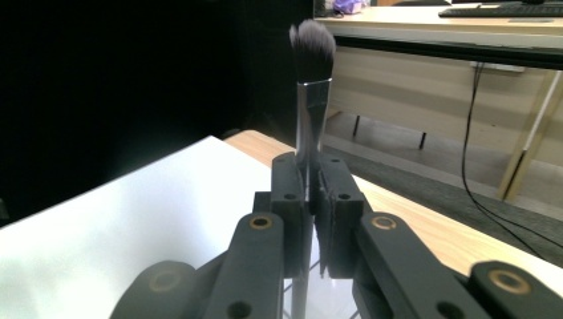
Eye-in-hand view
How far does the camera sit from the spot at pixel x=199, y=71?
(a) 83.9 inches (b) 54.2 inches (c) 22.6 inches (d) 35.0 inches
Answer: d
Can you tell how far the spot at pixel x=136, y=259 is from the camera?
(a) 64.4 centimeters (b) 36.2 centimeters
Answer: b
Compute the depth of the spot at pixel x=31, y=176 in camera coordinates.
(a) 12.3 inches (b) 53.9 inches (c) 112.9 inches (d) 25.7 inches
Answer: d
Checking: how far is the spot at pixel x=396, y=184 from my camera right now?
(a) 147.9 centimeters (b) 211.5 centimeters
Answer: a
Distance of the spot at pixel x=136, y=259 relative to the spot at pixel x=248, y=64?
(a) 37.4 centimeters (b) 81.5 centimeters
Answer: b
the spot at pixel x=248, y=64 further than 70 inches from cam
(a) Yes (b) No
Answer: b
